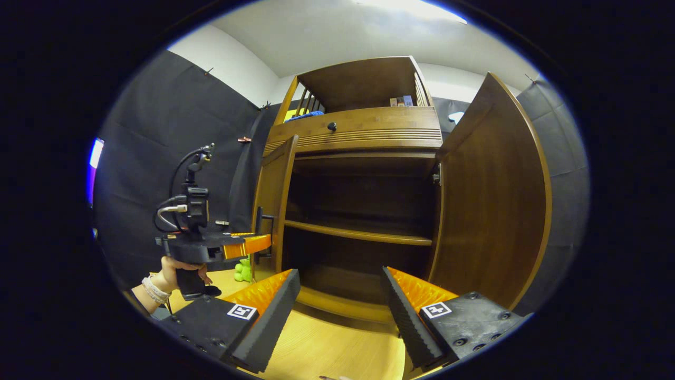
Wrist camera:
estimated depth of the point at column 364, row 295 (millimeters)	493
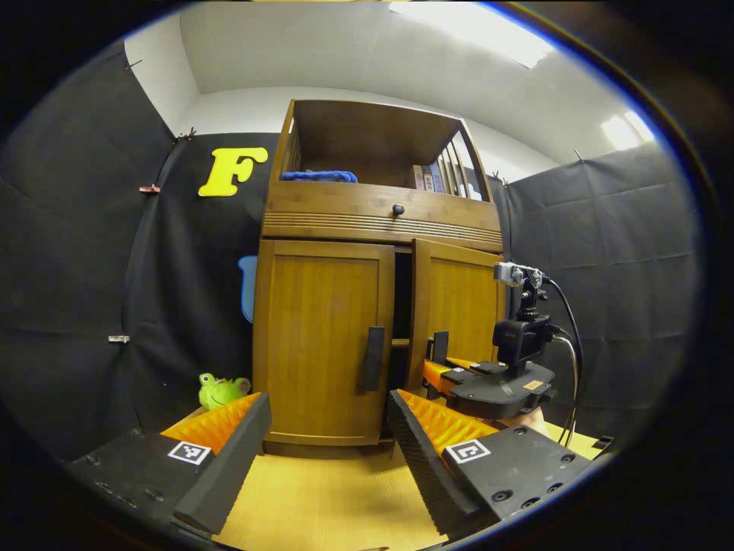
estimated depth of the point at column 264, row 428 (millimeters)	111
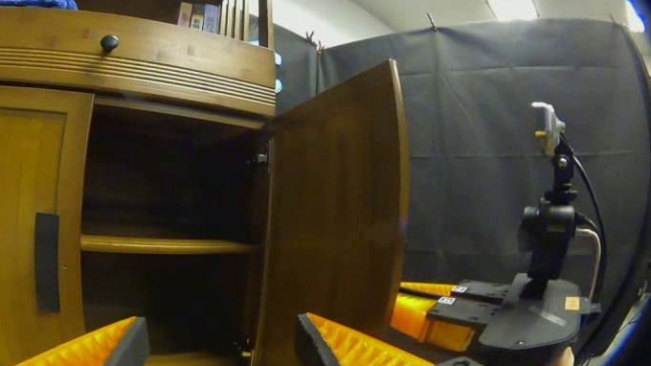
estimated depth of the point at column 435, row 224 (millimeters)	1087
